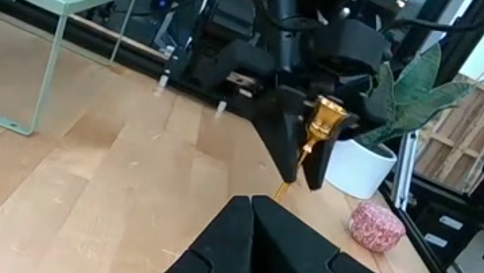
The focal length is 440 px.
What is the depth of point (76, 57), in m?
0.67
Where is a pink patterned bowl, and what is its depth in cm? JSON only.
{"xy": [375, 227], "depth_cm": 51.8}
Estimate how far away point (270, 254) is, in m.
0.08
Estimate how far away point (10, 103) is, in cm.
46.5
